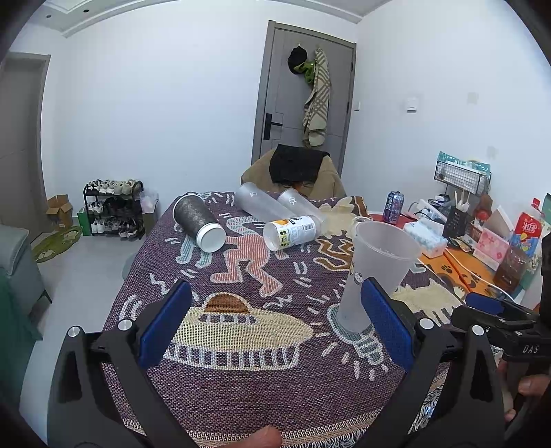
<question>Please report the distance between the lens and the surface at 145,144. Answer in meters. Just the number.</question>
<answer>1.564</answer>
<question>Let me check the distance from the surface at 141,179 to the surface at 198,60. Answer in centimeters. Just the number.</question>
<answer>120.7</answer>
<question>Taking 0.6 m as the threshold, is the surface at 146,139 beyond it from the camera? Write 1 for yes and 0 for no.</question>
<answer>1</answer>
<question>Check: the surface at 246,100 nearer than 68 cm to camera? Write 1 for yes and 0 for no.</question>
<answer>0</answer>
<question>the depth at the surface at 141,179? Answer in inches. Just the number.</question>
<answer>66.2</answer>
